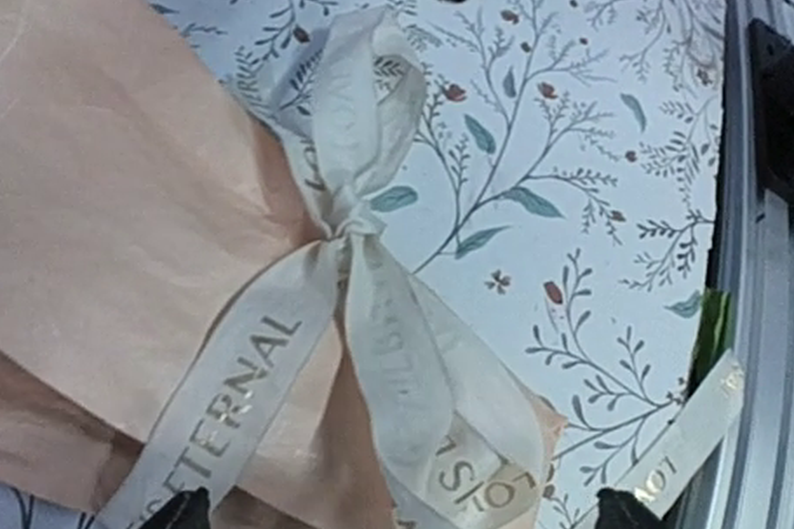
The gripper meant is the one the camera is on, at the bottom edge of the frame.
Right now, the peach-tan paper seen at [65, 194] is 13 centimeters from the gripper tips.
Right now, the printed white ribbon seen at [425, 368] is 7 centimeters from the gripper tips.
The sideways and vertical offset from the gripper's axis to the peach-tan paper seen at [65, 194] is 10 centimeters to the left and 3 centimeters up.
